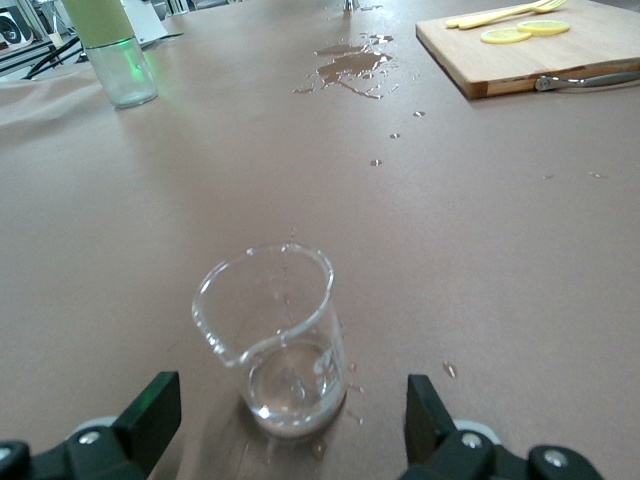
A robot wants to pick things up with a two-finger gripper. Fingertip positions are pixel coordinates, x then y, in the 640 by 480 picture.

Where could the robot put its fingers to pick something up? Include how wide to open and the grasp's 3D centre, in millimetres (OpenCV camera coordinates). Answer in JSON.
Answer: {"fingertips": [[267, 328], [289, 371]], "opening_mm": 28, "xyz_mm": [-21, 49, 178]}

